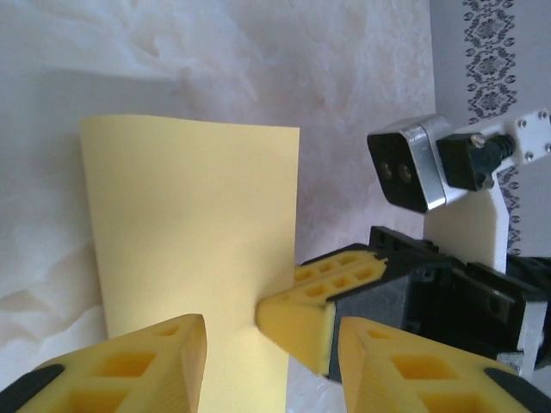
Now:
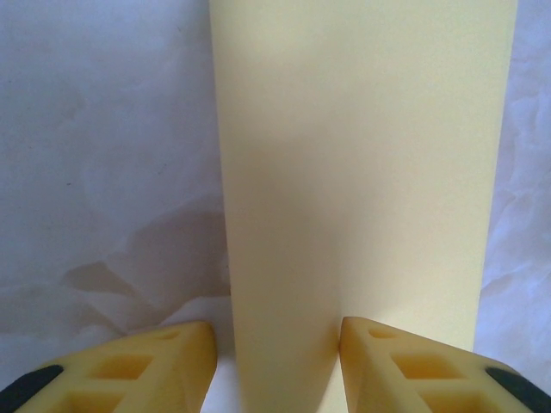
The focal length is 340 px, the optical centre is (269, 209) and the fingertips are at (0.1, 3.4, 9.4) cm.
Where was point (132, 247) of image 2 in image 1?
[49, 275]
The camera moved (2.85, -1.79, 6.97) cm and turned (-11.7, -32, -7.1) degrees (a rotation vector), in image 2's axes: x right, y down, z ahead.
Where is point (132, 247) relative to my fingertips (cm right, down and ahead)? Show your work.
Match in image 1: (49, 275)
Lens distortion: small
Without the rotation = (49, 275) rotated by (11.7, 32, 7.1) degrees = (264, 186)
Shift in x = 264 - 132 = 132 px
Pixels from centre = 264 - 269 = -5 px
Depth = (focal length * move right - pixels from centre * move ahead) / shift = (340 * 2.85 - (-5) * 6.97) / 132 = (969 - (-34.85)) / 132 = 1003.85 / 132 = 7.6 cm
Right of the camera = (x - centre x) * depth / focal length = (132 - 269) * 7.6 / 340 = -3.1 cm
Down from the camera = (y - centre y) * depth / focal length = (247 - 209) * 7.6 / 340 = 0.8 cm
From the fingertips = (right, down, depth) - fingertips = (-3.1, 0.8, 7.6) - (0.1, 3.4, 9.4) = (-3.2, -2.6, -1.8) cm
Between the fingers? no
